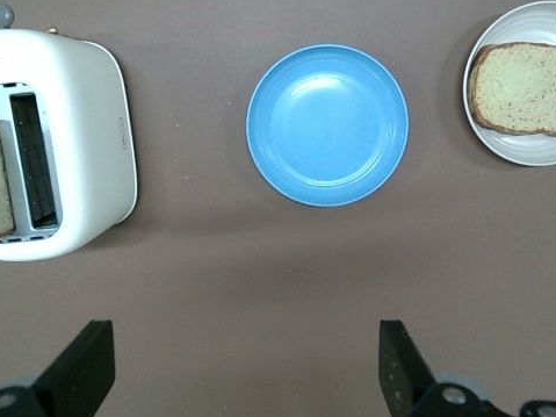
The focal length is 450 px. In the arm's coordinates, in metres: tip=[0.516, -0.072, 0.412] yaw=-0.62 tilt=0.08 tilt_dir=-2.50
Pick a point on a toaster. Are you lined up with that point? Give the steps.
Toaster: pixel (86, 142)
Spot straight below the gripper: (276, 156)
Error right in the picture ~ -0.182 m
Error up in the picture ~ 0.038 m
Picture right, in the arm's axes = (cos(yaw), sin(yaw)) = (cos(-0.62), sin(-0.62)) = (0.814, -0.581)
Picture up, in the arm's axes = (-sin(yaw), cos(yaw)) = (0.581, 0.814)
Move = error right * picture right + error up * picture up = -0.182 * (0.814, -0.581) + 0.038 * (0.581, 0.814) = (-0.126, 0.137) m
Target = tip + move = (0.516, -0.072) + (-0.126, 0.137) = (0.390, 0.065) m
Length of the move = sqrt((-0.126)**2 + 0.137**2) = 0.186 m
Lined up (within 0.02 m)? 0.186 >= 0.02, so no
